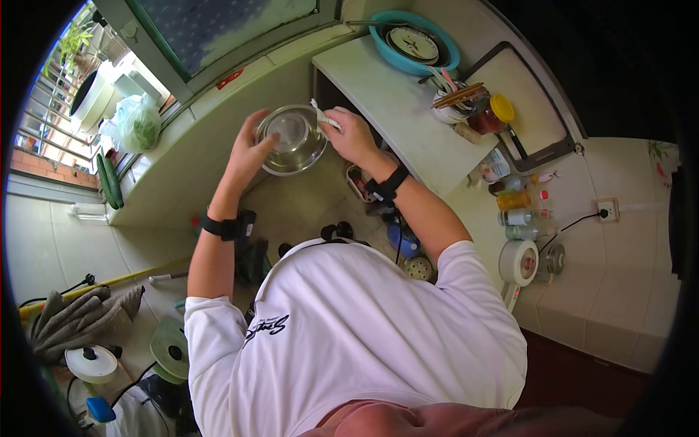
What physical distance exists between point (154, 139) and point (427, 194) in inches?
28.64

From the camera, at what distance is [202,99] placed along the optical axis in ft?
1.676

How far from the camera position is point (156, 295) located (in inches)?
20.61

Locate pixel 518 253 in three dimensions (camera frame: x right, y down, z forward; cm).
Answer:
(68.3, 12.3, 68.4)

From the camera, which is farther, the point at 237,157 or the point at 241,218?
the point at 241,218

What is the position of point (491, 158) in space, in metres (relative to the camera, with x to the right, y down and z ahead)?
(0.539, -0.236, 0.670)

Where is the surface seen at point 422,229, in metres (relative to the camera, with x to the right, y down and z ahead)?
(0.138, 0.012, 0.384)

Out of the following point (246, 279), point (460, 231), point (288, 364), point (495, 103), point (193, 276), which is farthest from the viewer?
point (246, 279)

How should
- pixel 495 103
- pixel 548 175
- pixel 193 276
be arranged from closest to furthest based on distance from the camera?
pixel 193 276 → pixel 495 103 → pixel 548 175

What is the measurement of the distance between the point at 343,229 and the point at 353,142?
3.309 feet

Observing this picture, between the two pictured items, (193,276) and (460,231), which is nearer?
(193,276)

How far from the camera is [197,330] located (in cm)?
24.2

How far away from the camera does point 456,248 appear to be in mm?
353

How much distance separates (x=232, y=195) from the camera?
1.066 feet

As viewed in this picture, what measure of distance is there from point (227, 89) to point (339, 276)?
0.632 m

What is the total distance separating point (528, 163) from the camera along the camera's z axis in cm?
60.4

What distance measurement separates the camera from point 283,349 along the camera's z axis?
0.225 meters

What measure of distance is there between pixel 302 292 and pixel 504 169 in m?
0.780

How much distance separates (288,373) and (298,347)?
0.037 metres

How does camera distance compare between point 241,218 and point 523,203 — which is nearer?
point 241,218

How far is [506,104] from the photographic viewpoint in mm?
484

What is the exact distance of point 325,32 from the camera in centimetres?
56.8

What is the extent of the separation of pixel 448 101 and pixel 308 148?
40.8 cm
